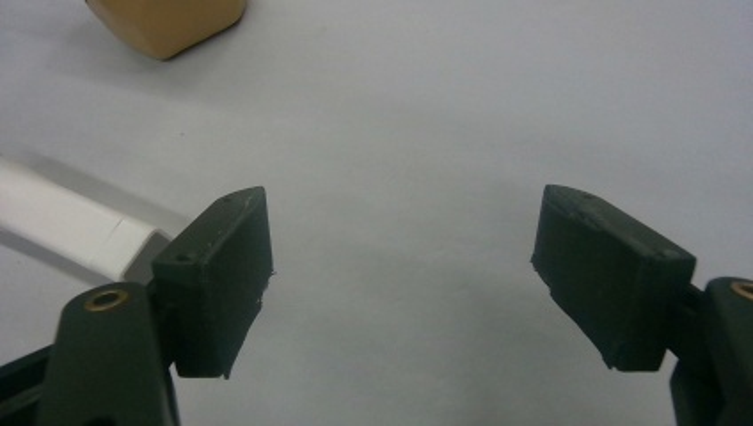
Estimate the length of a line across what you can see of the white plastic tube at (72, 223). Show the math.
Physical size ≈ 1.9 cm
Edge pixels: (58, 253), (85, 197)
Size in pixels = √((85 - 58)² + (253 - 197)²) = 62 px
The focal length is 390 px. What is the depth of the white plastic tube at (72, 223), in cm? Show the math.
Depth = focal length × physical size / size in pixels = 390 × 1.9 / 62 = 12.0 cm
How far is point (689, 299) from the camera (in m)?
0.068
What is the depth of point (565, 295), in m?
0.088
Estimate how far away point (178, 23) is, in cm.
16.9
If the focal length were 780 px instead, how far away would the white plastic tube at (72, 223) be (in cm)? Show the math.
Depth = focal length × physical size / size in pixels = 780 × 1.9 / 62 = 23.9 cm
